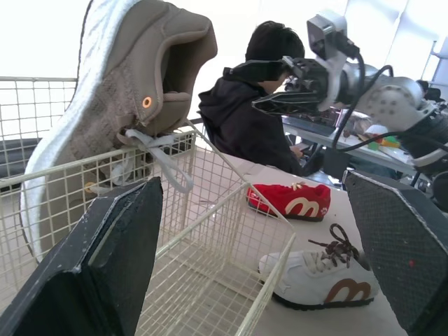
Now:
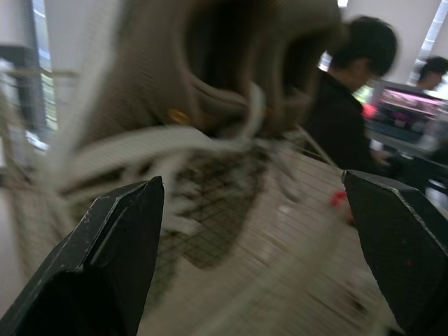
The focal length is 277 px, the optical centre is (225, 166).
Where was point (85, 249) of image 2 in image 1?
on the gripper
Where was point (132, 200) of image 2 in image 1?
on the gripper
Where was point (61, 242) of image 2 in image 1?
on the gripper
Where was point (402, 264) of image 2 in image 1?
on the gripper
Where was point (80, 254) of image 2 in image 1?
on the gripper
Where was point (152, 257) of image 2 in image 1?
on the gripper
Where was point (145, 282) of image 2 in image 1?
on the gripper
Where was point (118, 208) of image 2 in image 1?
on the gripper
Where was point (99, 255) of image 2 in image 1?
on the gripper
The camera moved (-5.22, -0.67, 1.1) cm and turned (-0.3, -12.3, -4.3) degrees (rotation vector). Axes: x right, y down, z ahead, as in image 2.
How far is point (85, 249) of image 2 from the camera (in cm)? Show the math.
Match in image 1: it moves with the camera, so can't triangulate
Estimated depth ≈ 5.8 cm
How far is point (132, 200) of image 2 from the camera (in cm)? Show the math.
Match in image 1: it moves with the camera, so can't triangulate
Estimated depth ≈ 7.2 cm
